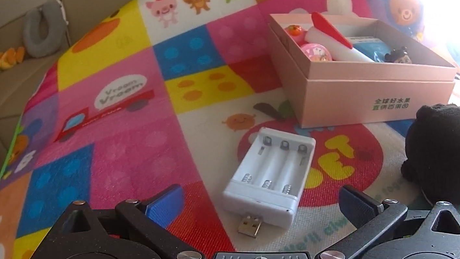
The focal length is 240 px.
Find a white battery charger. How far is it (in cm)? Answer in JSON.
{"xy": [271, 174], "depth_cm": 17.5}
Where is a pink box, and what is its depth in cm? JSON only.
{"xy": [373, 94], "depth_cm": 21.6}
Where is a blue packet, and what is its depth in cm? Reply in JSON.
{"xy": [370, 44], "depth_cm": 31.1}
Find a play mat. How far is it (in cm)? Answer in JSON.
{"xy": [123, 124], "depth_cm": 24.2}
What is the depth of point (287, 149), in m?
0.195
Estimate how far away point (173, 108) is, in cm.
26.4
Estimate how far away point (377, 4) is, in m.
0.384
